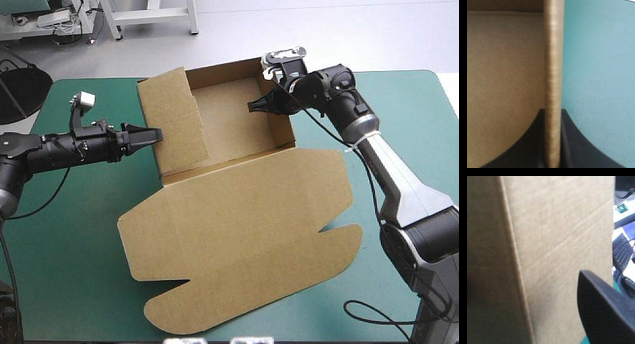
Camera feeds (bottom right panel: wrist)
To center the box at (557, 211) on the gripper's axis, what sideways and vertical motion is required? Measure in inches.
0.8 to the right and 1.4 up
Give the depth of the box at (557, 211) relative to the camera. Measure in inches.
5.1
